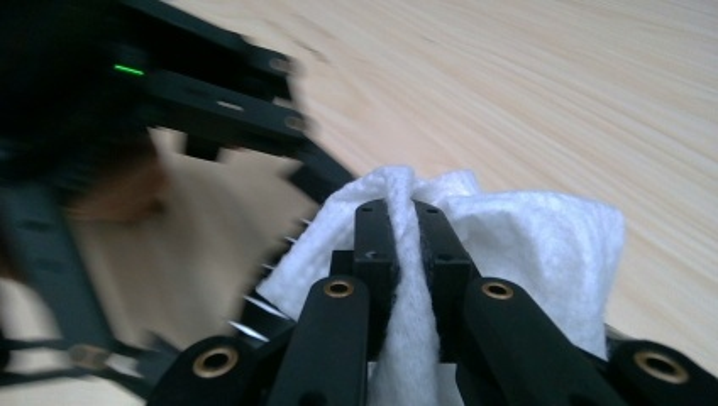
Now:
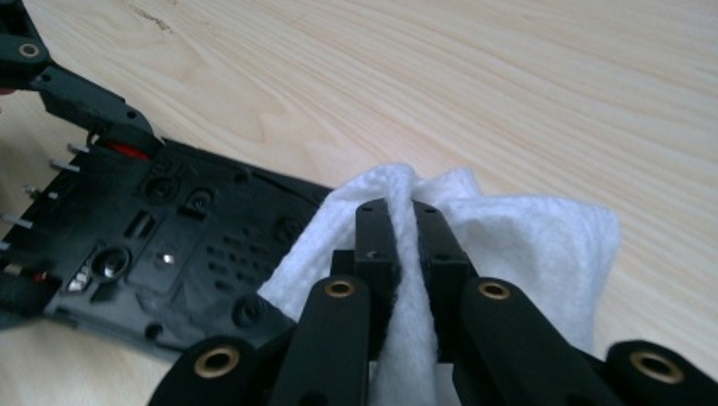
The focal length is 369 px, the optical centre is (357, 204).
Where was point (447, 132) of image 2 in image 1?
[639, 217]
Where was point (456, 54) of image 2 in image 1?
[632, 132]
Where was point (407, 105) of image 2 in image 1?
[588, 180]
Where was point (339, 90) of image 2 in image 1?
[513, 152]
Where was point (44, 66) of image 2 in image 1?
moved
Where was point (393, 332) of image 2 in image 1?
moved
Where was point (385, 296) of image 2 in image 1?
on the gripper
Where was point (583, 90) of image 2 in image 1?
out of view
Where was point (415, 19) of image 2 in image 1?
[580, 88]
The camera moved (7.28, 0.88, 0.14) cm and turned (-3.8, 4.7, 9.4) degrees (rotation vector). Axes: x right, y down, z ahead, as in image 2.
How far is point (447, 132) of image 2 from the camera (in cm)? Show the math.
Same point in image 1: (639, 217)
Lens distortion: small
With the camera's turn undone = (639, 217) rotated by (3.8, -4.7, -9.4) degrees = (591, 151)
Shift in x = 591 − 447 = 144 px
Pixels from centre = 591 − 357 = 234 px
Depth = (focal length × move right − pixels from centre × move ahead) / shift = (369 × 7.28 − 234 × 0.14) / 144 = (2686.32 − 32.76) / 144 = 2653.56 / 144 = 18.4 cm
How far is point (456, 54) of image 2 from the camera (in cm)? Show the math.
Same point in image 1: (632, 132)
Lens distortion: small
With the camera's turn undone = (632, 132) rotated by (3.8, -4.7, -9.4) degrees = (576, 71)
Shift in x = 576 − 456 = 120 px
Pixels from centre = 576 − 357 = 219 px
Depth = (focal length × move right − pixels from centre × move ahead) / shift = (369 × 7.28 − 219 × 0.14) / 120 = (2686.32 − 30.66) / 120 = 2655.66 / 120 = 22.1 cm
